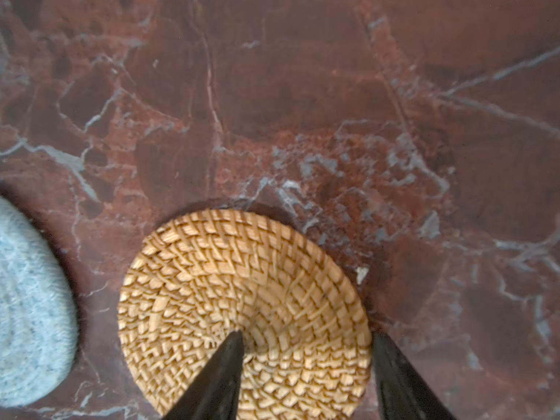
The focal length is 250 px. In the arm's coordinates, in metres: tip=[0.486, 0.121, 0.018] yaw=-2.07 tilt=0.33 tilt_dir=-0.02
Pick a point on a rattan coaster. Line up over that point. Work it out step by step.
Rattan coaster: at (224, 271)
Spot straight below the gripper: (301, 342)
Error right in the image ≈ -0.029 m
Error up in the image ≈ 0.026 m
Image right, in the arm's axes = (cos(yaw), sin(yaw)) = (cos(-2.07), sin(-2.07)) = (-0.479, -0.878)
Image up, in the arm's axes = (-sin(yaw), cos(yaw)) = (0.878, -0.479)
Move = error right × image right + error up × image up = -0.029 × (-0.479, -0.878) + 0.026 × (0.878, -0.479) = (0.037, 0.013) m
Goal = tip + move = (0.486, 0.121) + (0.037, 0.013) = (0.523, 0.134) m
Length of the move = √(0.037² + 0.013²) = 0.039 m
Lined up to begin with (within 0.02 m)? 0.039 ≥ 0.02, so no
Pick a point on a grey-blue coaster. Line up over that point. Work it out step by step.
Grey-blue coaster: at (19, 312)
Spot straight below the gripper: (301, 342)
Error right in the image ≈ -0.129 m
Error up in the image ≈ 0.000 m
Image right, in the arm's axes = (cos(yaw), sin(yaw)) = (cos(-2.07), sin(-2.07)) = (-0.479, -0.878)
Image up, in the arm's axes = (-sin(yaw), cos(yaw)) = (0.878, -0.479)
Move = error right × image right + error up × image up = -0.129 × (-0.479, -0.878) + 0.000 × (0.878, -0.479) = (0.062, 0.113) m
Goal = tip + move = (0.486, 0.121) + (0.062, 0.113) = (0.548, 0.234) m
Length of the move = √(0.062² + 0.113²) = 0.129 m
Lined up to begin with (within 0.02 m)? 0.129 ≥ 0.02, so no
